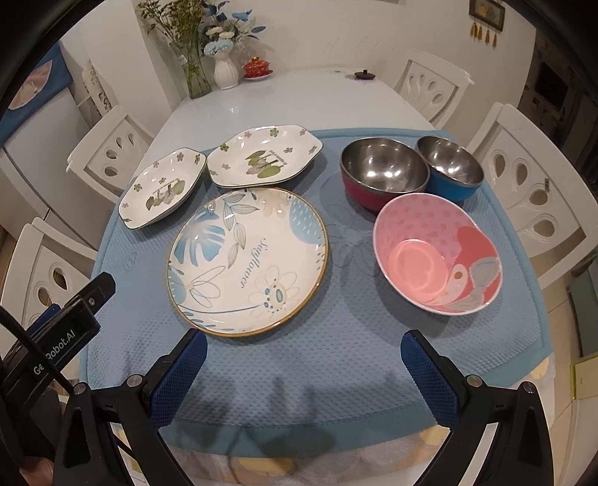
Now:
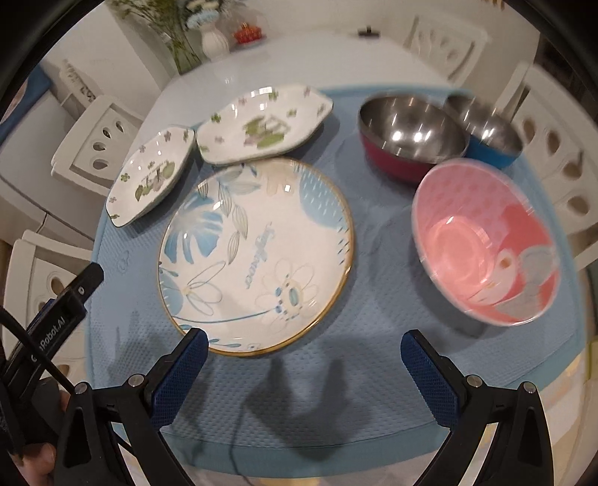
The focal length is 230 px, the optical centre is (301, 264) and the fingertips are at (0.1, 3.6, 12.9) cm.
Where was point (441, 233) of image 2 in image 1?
[403, 251]
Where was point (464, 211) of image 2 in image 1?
[422, 233]
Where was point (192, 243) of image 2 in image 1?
[197, 250]
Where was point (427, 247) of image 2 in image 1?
[388, 261]
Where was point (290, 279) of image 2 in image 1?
[277, 282]
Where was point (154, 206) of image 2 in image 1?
[165, 217]
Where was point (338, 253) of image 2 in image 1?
[316, 263]
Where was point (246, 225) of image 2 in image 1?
[244, 238]
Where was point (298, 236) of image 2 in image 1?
[285, 250]
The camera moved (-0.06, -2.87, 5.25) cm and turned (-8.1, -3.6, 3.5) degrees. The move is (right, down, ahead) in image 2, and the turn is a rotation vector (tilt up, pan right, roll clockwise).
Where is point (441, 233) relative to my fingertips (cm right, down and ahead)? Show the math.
Match in image 1: (403, 251)
Lens distortion: too large to triangulate
Depth ≈ 19.2 cm
Right of the camera ≈ 13.6 cm
Down from the camera ≈ -3.1 cm
From the fingertips = (right, down, depth) - fingertips = (13.6, -3.1, 19.2) - (0.1, 3.6, 12.9) = (13.5, -6.7, 6.3) cm
If I closed now, would that point be between the fingertips? no
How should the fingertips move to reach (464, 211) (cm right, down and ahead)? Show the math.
Match in image 1: (422, 233)
Lens distortion: too large to triangulate
Depth ≈ 18.2 cm
Right of the camera ≈ 16.1 cm
Down from the camera ≈ -5.3 cm
From the fingertips = (right, down, depth) - fingertips = (16.1, -5.3, 18.2) - (0.1, 3.6, 12.9) = (16.0, -8.9, 5.3) cm
If I closed now, would that point be between the fingertips? no
